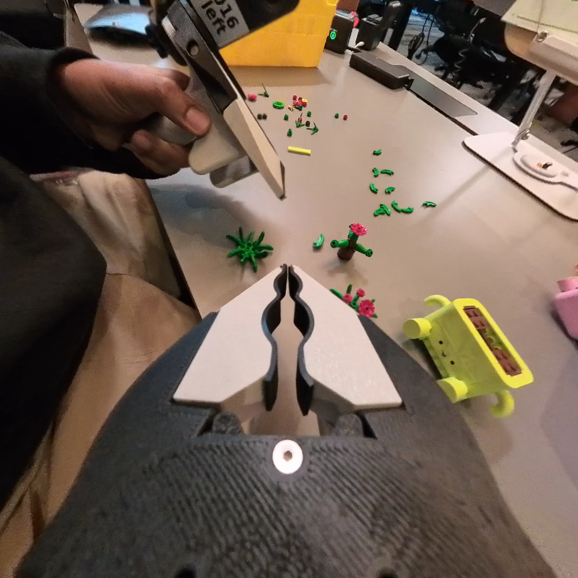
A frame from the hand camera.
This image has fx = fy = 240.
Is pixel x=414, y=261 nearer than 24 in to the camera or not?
yes

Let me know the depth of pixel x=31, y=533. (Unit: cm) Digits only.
14.3

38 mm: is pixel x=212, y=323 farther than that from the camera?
yes

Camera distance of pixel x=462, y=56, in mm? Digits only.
1392

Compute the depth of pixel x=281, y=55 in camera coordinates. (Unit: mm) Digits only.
470

